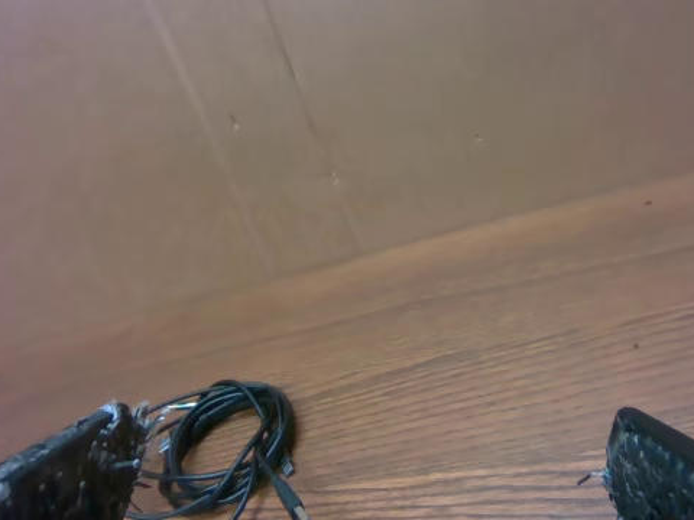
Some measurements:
(1) Is the camera more than 24 centimetres away from the point at column 232, row 364? True or false?
Solution: True
(2) Camera-to-point at column 654, row 441 range?
Solution: Approximately 7.7 centimetres.
(3) I'm trying to figure out if the point at column 677, row 46 or the point at column 84, row 299 is closer to the camera. Which?
Solution: The point at column 677, row 46, I think.
(4) Please report the distance between the lens and the point at column 553, row 477.
Solution: 26.8 centimetres or so.
(5) What is the distance between the camera and the point at column 83, row 426?
Solution: The point at column 83, row 426 sits about 8.1 centimetres away.
